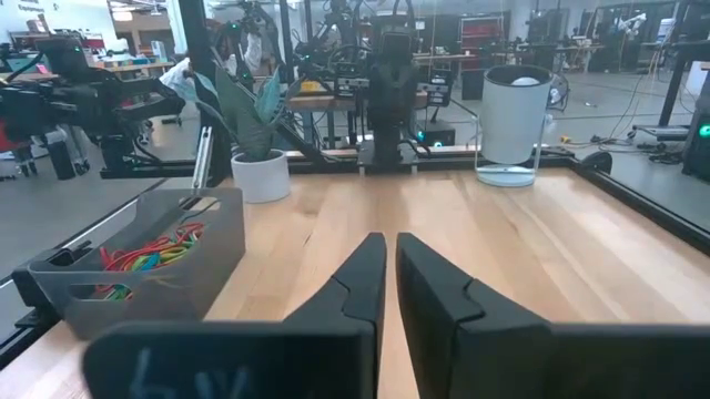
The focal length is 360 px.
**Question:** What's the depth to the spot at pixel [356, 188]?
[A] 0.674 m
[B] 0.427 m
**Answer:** A

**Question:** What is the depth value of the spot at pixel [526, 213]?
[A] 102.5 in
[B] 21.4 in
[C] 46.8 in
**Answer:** B

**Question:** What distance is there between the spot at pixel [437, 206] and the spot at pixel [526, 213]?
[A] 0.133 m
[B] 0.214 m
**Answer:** A

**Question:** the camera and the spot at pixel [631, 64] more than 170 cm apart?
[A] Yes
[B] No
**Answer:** A

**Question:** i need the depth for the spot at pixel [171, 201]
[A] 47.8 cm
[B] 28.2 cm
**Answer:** A

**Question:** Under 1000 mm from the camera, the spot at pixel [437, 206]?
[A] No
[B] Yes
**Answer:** B

